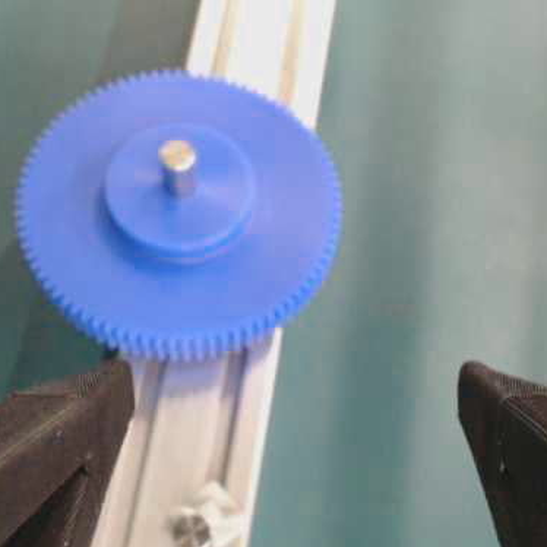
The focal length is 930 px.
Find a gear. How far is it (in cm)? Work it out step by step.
Position in the image: (180, 204)
Edge pixels: (30, 154), (322, 279)
Apparent span = √((322 − 30)² + (279 − 154)²) = 318 px
Real span ≈ 12.0 cm
Depth = focal length × real span ÷ apparent span = 930 × 12.0 ÷ 318 = 35.1 cm
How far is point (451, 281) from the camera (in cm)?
41.0
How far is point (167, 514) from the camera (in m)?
0.322
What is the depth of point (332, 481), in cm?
35.6
